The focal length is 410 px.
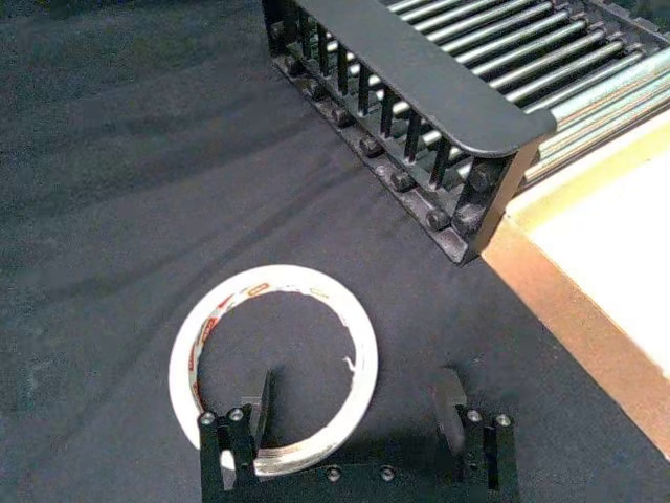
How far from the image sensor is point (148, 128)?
0.919 ft

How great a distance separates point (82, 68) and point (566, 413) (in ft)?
1.298

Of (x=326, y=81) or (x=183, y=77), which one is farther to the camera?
(x=183, y=77)

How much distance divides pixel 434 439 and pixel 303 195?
14.7 cm

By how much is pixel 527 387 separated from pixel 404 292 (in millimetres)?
69

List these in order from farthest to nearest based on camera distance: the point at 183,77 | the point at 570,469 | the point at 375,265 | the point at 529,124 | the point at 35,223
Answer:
the point at 183,77 → the point at 35,223 → the point at 375,265 → the point at 570,469 → the point at 529,124

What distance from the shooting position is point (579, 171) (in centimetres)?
19.2

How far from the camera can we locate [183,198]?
24.6cm

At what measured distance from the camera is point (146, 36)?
340 mm

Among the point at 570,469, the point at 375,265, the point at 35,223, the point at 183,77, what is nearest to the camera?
the point at 570,469

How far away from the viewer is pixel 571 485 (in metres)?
0.161

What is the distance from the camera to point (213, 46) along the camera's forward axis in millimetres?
328

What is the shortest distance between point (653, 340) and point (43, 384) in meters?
0.284

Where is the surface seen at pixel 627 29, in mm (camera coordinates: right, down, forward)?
(209, -164, 295)

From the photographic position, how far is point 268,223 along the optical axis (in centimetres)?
23.3

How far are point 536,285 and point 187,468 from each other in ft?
0.565

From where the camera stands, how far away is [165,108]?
0.954ft

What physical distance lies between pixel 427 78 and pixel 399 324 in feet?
0.359

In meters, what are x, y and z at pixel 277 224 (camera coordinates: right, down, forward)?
(-0.034, -0.019, 0.233)

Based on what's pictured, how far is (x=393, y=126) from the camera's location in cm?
25.0

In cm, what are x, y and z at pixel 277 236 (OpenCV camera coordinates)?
(-3.3, -1.2, 22.9)

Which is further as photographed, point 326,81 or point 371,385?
point 326,81

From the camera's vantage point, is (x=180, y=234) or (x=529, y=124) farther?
(x=180, y=234)
